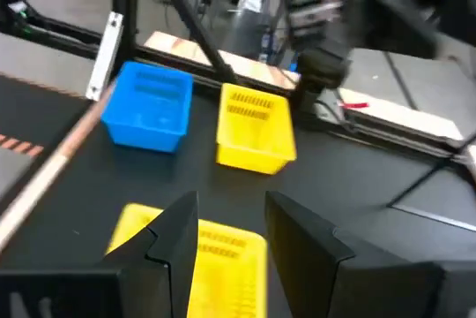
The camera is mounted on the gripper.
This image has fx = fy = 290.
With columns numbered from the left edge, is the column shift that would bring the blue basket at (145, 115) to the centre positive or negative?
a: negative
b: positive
b: positive
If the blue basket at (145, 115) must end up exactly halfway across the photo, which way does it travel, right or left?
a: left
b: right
b: right
